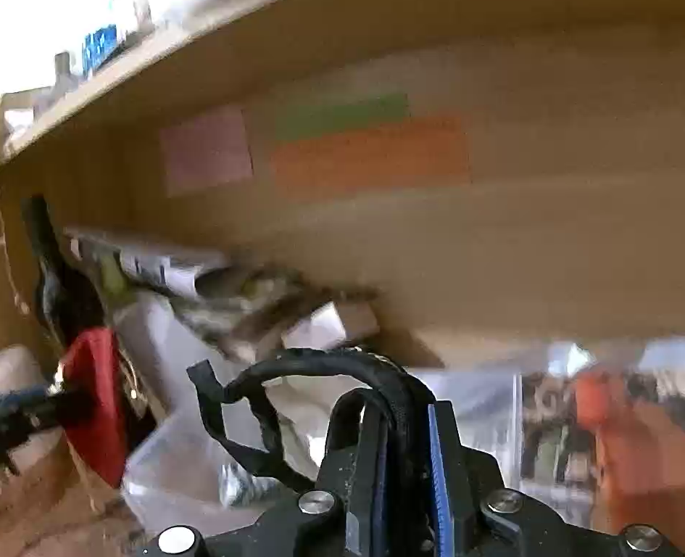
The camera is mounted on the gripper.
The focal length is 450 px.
pixel (328, 529) distance to camera	7.3 centimeters
distance from camera to pixel (518, 165)	35.3 centimeters
depth order pixel (156, 74) vs pixel (596, 217) - farther	pixel (596, 217)
depth at pixel (386, 273)	45.4 centimeters
depth of pixel (251, 101)	45.5 centimeters
distance camera to pixel (317, 342)	42.4 centimeters
